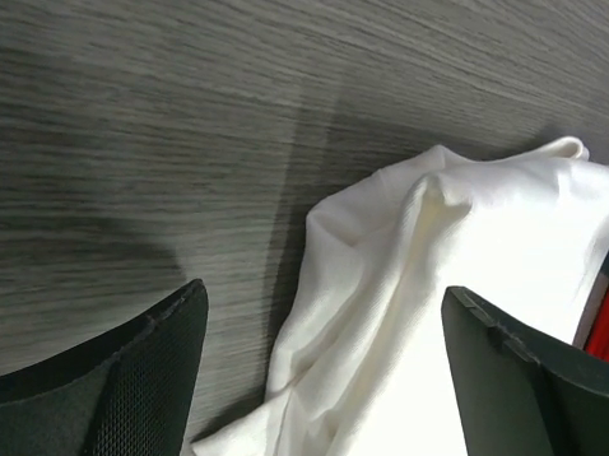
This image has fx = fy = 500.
Input: Sideways move to line up with the cloth at pixel (352, 448), please. In mm, please.
Output: Right: 8 millimetres
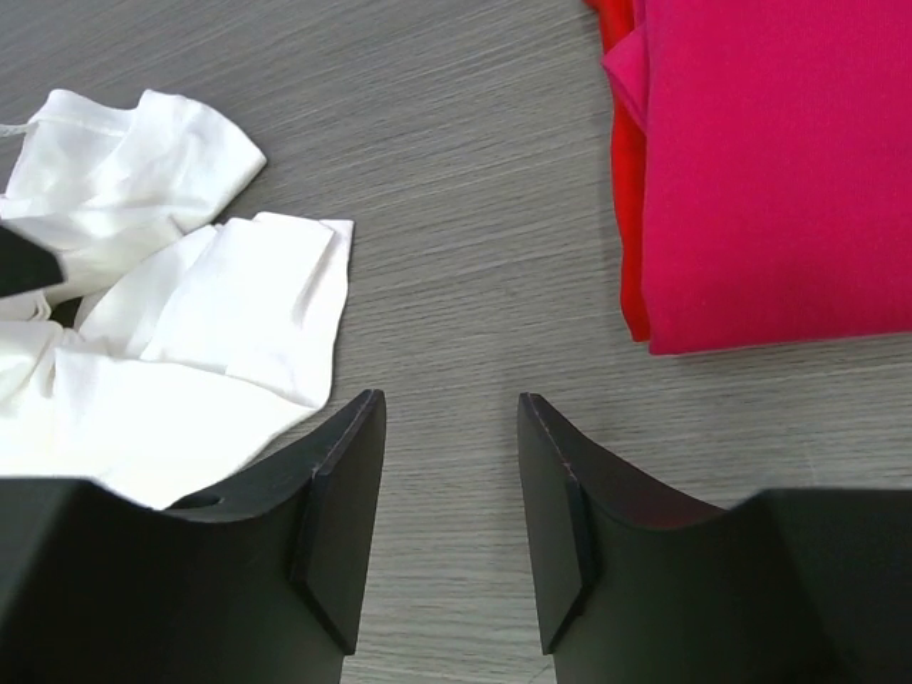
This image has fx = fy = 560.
Input: Sideways move to line up with the white cloth at pixel (109, 184), please. In mm, please.
Output: Left: 219 millimetres
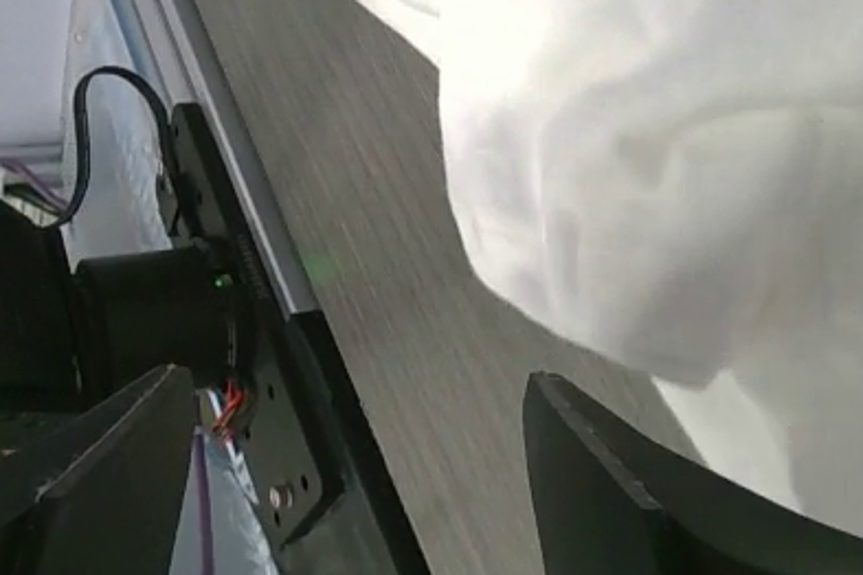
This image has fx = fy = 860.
Input: Sideways move to line up with the cloth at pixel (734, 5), please. In mm, please.
Output: Right: 65 millimetres
